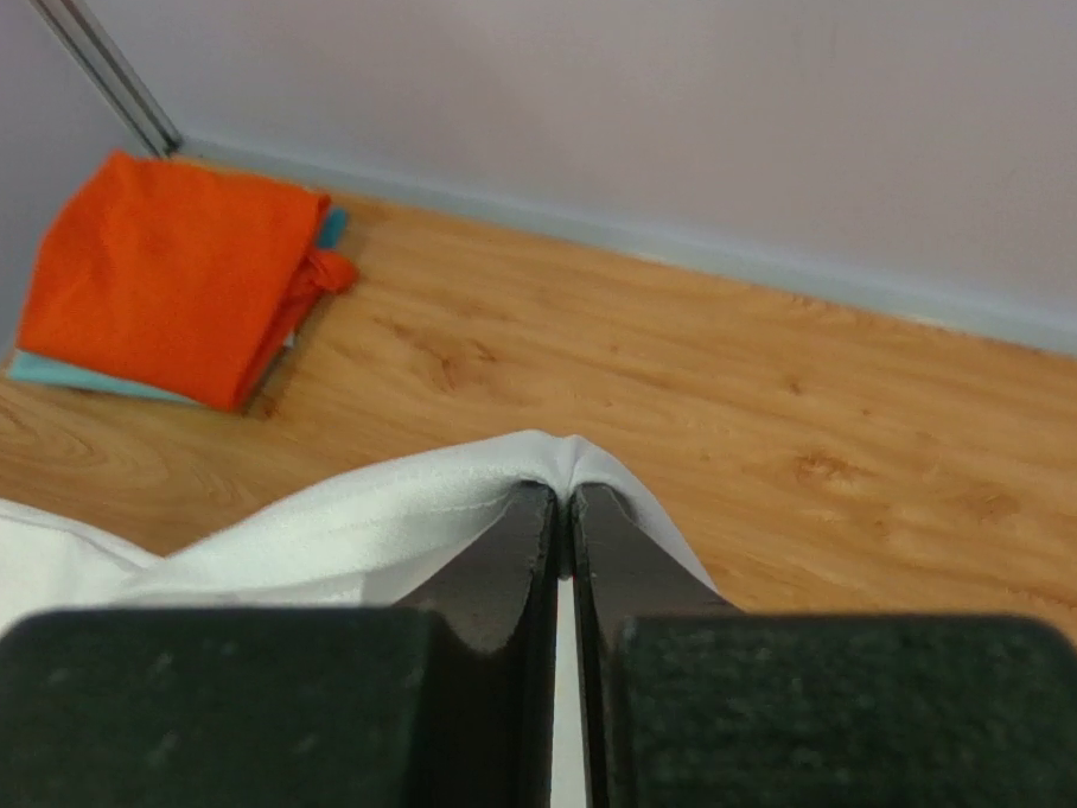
### How broad is the cloth at (184, 272), in centimetres? Roughly is fine. Spell it out.
Twenty-three centimetres

### Let me know the depth of the cloth at (184, 272). Report lengths in centimetres. Roughly is fine. Spell it out.
Sixty-four centimetres

